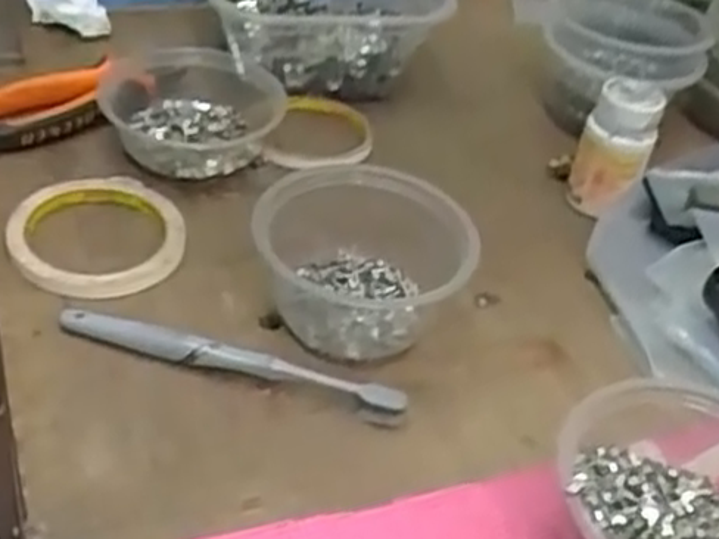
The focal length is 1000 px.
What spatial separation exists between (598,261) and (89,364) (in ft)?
0.981

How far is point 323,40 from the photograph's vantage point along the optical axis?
71.2 centimetres

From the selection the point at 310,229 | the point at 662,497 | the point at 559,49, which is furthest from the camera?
the point at 559,49

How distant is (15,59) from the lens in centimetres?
69.4

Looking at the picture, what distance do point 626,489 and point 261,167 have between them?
312mm

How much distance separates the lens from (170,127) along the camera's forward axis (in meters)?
0.639

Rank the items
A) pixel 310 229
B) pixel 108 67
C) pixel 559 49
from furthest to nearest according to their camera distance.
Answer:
1. pixel 559 49
2. pixel 108 67
3. pixel 310 229

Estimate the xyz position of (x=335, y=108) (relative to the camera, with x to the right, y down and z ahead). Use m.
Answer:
(-0.017, -0.113, 0.700)

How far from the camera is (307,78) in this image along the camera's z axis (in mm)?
697

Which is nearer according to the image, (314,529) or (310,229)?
(314,529)

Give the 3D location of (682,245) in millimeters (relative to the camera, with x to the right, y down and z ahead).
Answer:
(201, -15, 624)

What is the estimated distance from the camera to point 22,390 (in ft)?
1.590

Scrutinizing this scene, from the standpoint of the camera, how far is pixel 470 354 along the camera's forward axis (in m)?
0.551

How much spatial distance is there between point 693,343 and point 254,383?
0.243 meters

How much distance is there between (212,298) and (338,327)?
0.083 m

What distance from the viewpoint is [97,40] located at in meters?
0.727

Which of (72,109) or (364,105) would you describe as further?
(364,105)

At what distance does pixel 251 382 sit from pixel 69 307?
10.4cm

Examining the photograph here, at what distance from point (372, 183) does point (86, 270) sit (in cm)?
16.3

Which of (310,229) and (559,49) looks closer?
(310,229)

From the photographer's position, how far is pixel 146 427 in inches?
18.71

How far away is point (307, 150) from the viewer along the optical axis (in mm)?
653

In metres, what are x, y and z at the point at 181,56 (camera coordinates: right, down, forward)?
(-0.118, -0.142, 0.667)
